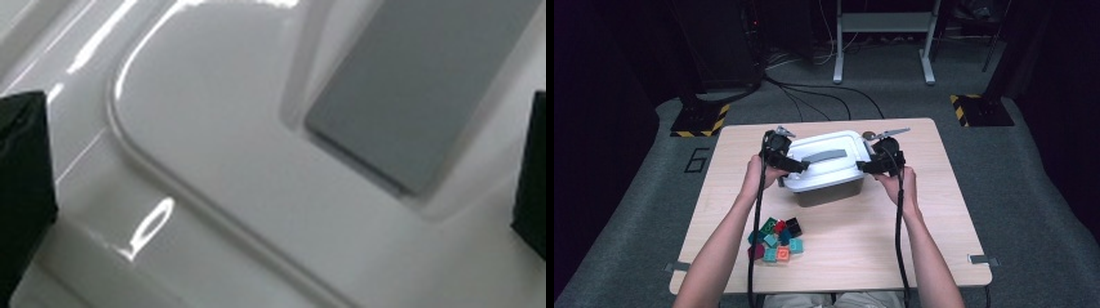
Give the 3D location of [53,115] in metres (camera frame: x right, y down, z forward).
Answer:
(-0.042, -0.007, 0.113)

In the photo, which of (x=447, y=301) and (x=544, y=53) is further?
(x=544, y=53)

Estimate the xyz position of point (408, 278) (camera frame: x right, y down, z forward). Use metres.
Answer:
(0.022, 0.020, 0.102)

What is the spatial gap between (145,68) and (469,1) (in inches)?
2.82

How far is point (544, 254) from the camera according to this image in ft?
0.324

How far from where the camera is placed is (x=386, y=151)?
0.114m

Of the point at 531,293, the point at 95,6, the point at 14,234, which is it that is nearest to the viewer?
the point at 14,234

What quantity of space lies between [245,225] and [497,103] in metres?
0.057

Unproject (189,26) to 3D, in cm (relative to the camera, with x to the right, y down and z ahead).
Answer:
(-1.8, -2.7, 12.4)

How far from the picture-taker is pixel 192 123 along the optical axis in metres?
0.113

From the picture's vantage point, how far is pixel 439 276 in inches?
4.05

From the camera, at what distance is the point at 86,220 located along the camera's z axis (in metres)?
0.102

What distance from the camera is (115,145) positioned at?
11.1 centimetres

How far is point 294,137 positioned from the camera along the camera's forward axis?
11.5 centimetres

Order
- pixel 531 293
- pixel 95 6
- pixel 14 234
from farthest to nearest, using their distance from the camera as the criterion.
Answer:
pixel 95 6
pixel 531 293
pixel 14 234

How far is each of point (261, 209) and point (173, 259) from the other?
1.7cm

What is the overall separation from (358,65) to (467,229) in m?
0.038

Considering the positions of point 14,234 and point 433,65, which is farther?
point 433,65

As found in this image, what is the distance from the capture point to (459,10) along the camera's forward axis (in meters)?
0.131

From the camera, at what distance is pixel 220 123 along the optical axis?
0.114 m

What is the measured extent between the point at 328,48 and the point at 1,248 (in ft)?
0.245
